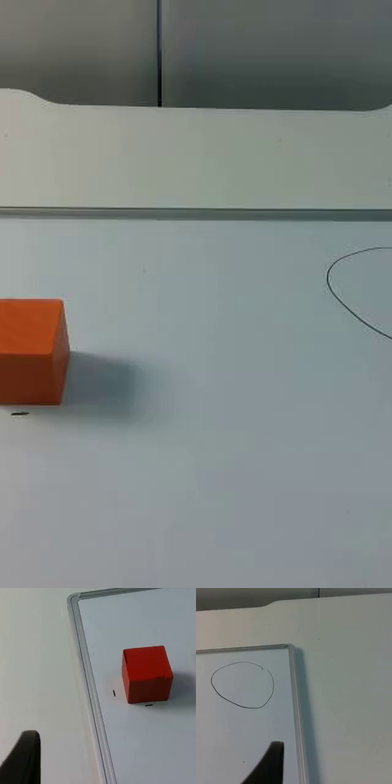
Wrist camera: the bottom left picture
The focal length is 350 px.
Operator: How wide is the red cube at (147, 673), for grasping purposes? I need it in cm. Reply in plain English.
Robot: Measured across, the red cube at (147, 673) comes to 6.1 cm.
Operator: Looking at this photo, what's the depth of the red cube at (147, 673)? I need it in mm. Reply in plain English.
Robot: The camera is separated from the red cube at (147, 673) by 412 mm.
